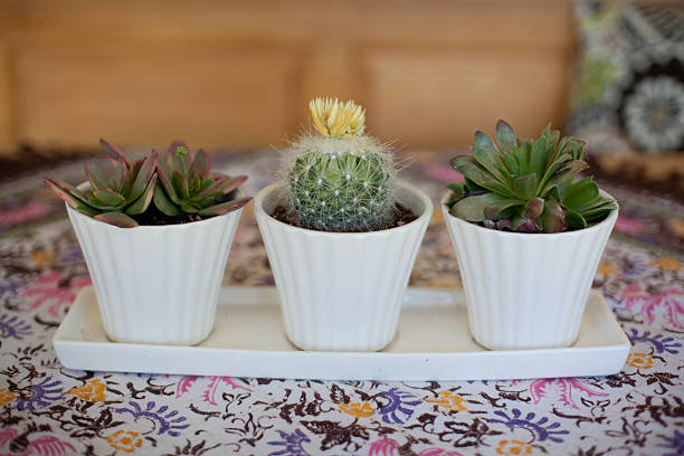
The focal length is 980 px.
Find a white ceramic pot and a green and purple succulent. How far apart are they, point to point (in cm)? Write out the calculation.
White ceramic pot: pixel (157, 275), depth: about 45.9 cm
Green and purple succulent: pixel (152, 187), depth: about 45.4 cm
Gap across the image: about 4.1 cm
Depth gap = 45.9 - 45.4 = 0.5 cm
Total distance = sqrt(gap across the image^2 + depth gap^2) = sqrt(4.1^2 + 0.5^2) = 4.1 cm
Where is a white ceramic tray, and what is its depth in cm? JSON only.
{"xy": [406, 354], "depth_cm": 46.3}
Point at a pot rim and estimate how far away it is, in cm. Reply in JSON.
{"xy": [341, 235], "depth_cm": 44.0}
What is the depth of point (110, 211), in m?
0.458
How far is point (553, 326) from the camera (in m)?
0.468
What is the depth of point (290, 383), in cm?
46.5
